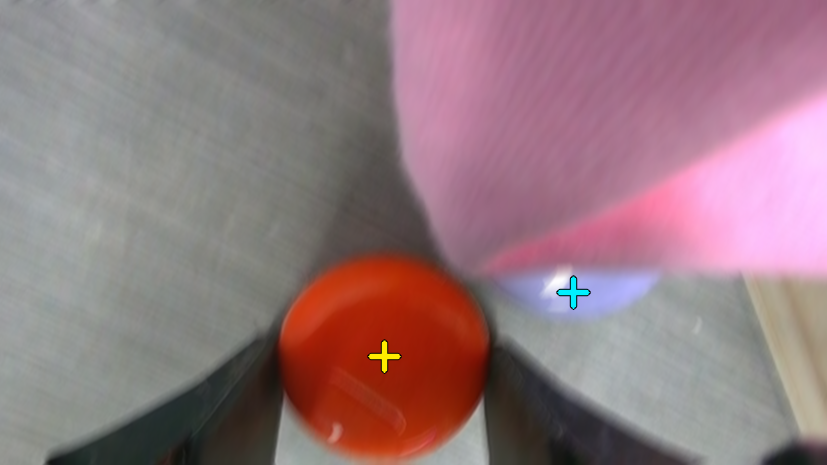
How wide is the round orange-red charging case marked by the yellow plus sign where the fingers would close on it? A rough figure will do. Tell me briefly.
roughly 47mm

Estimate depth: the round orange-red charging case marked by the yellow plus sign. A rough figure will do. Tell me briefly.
Roughly 129mm from the viewpoint.

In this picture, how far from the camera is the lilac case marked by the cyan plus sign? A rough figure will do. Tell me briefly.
Its depth is about 126mm.

